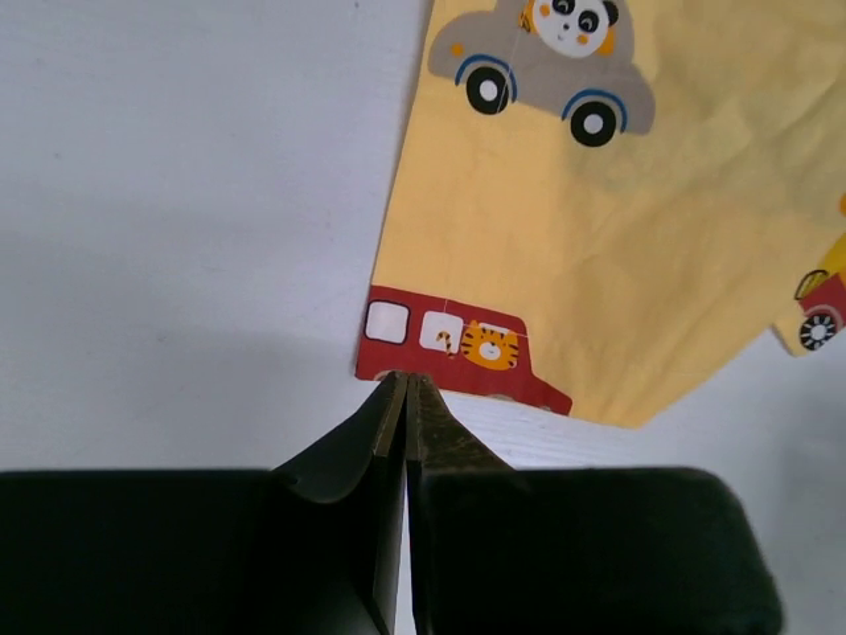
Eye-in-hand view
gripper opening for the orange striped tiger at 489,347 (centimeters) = 2
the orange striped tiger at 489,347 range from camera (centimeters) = 22
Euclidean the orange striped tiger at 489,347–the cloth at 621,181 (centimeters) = 9
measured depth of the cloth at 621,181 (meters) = 0.21
